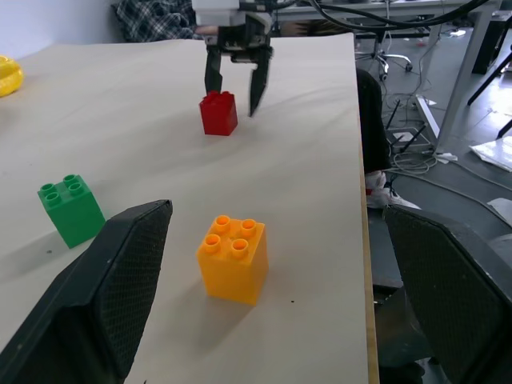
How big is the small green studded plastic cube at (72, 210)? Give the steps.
True span ≈ 5.0 cm
Edge pixels: (59, 183), (87, 239)
Span in pixels = √((87 − 59)² + (239 − 183)²) = 63 px
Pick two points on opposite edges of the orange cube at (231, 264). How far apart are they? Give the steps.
True span ≈ 5.0 cm
Edge pixels: (224, 298), (241, 220)
Span in pixels = √((241 − 224)² + (298 − 220)²) = 80 px
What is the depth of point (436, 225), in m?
0.078
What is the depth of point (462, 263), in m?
0.066
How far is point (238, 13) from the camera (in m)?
0.301
